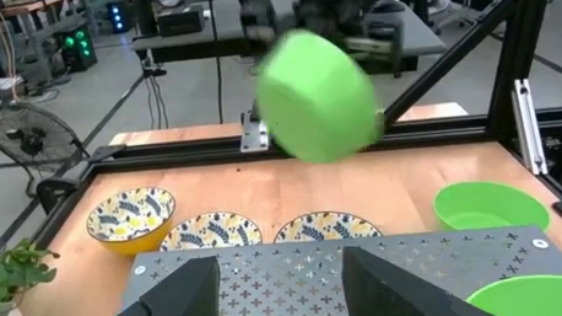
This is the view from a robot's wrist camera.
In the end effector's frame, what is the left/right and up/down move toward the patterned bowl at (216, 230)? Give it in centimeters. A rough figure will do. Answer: 4 centimeters left / 17 centimeters down
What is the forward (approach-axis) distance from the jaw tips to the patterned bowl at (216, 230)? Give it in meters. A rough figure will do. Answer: 0.39 meters
